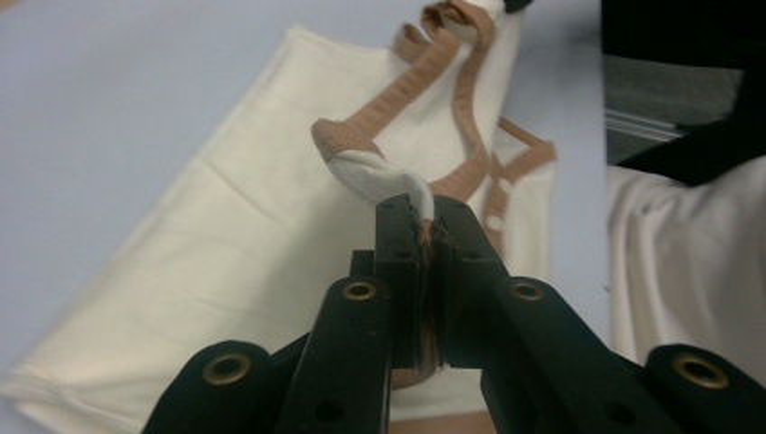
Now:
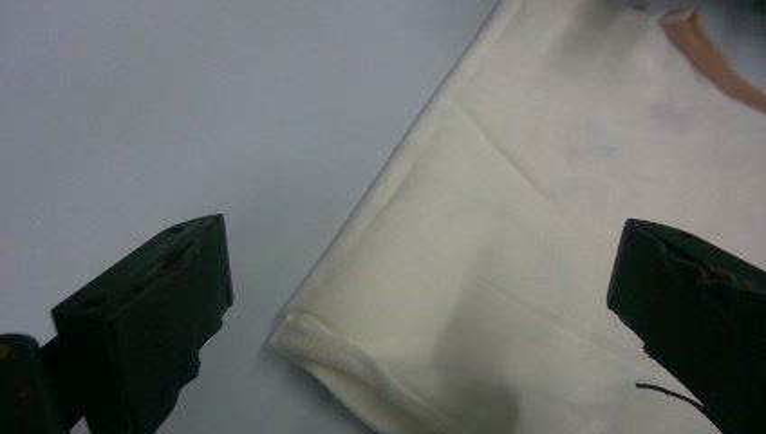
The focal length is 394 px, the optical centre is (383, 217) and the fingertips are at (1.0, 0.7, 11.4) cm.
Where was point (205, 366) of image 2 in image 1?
out of view
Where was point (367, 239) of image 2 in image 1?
[96, 291]
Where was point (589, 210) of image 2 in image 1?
[305, 220]
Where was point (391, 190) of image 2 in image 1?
[129, 247]
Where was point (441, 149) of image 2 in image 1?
[182, 202]
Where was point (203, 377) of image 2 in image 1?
out of view
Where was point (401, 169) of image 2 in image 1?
[143, 227]
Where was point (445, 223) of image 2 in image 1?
[171, 262]
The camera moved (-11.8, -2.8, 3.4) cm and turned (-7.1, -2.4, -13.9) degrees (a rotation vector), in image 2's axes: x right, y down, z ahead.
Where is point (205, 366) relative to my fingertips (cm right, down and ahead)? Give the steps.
Same point in image 1: out of view, so can't triangulate
Depth: about 12.4 cm
Right of the camera = (x - centre x) * depth / focal length = (205 - 383) * 12.4 / 394 = -5.6 cm
Down from the camera = (y - centre y) * depth / focal length = (366 - 217) * 12.4 / 394 = 4.7 cm
From the fingertips = (right, down, depth) - fingertips = (-5.6, 4.7, 12.4) - (1.0, 0.7, 11.4) = (-6.6, 4.0, 1.0) cm
Between the fingers? no
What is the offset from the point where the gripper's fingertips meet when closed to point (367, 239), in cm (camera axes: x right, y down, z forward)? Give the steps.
Same point in image 1: (96, 291)
Lens distortion: small
Corrected for the turn = (96, 291) rotated by (7.1, 2.4, 13.9) degrees = (118, 174)
Disparity in x = 118 - 367 = -249 px
Pixels from centre = 118 - 383 = -265 px
Depth = (focal length * move right - pixels from centre * move ahead) / disparity = (394 * (-11.8) - (-265) * 3.4) / (-249) = (-4649.2 - (-901)) / (-249) = -3748.2 / (-249) = 15.1 cm
Right of the camera = (x - centre x) * depth / focal length = (367 - 383) * 15.1 / 394 = -0.6 cm
Down from the camera = (y - centre y) * depth / focal length = (239 - 217) * 15.1 / 394 = 0.8 cm
From the fingertips = (right, down, depth) - fingertips = (-0.6, 0.8, 15.1) - (1.0, 0.7, 11.4) = (-1.6, 0.1, 3.7) cm
Between the fingers? no
